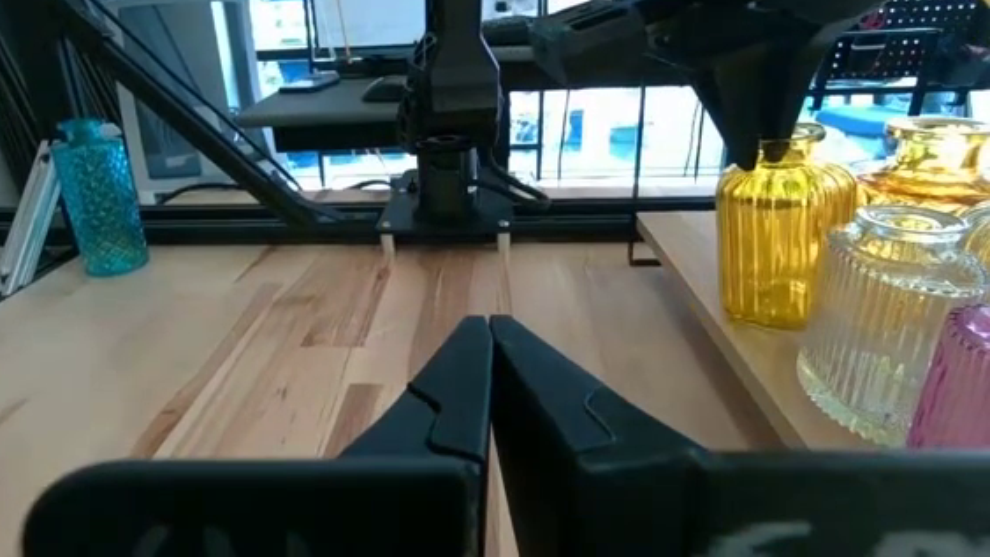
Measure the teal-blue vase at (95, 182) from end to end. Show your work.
Physical size: about 13.7 cm
Endpoints: (80, 119), (119, 273)
Size in the image = sqrt((119 - 80)^2 + (273 - 119)^2) = 159 px
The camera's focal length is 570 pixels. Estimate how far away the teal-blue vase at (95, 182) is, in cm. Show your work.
Distance = focal length * physical size / size in the image = 570 * 13.7 / 159 = 49.1 cm
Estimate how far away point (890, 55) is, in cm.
184.6
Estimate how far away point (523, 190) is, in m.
0.576
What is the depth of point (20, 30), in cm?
49.4
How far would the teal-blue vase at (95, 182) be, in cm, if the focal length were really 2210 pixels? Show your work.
Distance = focal length * physical size / size in the image = 2210 * 13.7 / 159 = 190.4 cm
